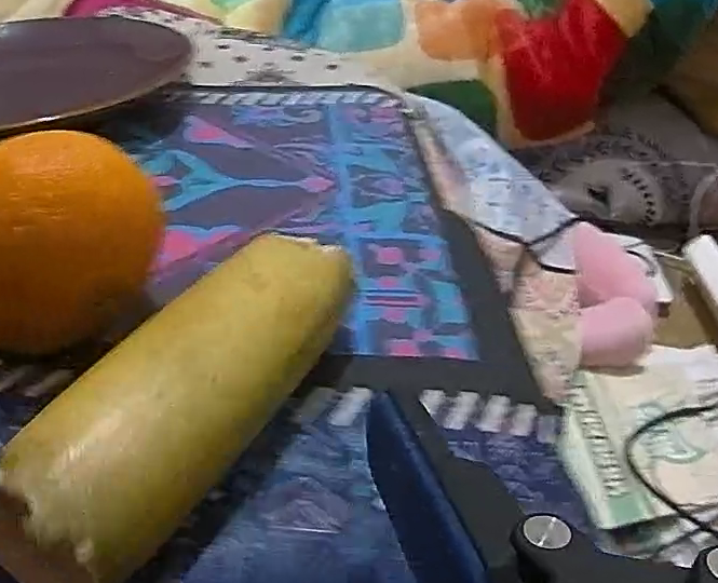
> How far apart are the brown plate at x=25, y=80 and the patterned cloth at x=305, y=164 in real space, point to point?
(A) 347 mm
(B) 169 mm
B
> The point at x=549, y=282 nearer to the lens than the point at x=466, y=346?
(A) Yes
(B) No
B
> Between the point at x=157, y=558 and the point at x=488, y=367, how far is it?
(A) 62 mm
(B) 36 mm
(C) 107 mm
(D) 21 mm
C
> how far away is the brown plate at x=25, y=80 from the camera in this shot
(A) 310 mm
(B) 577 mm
A
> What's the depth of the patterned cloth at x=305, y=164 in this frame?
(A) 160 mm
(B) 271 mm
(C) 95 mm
B
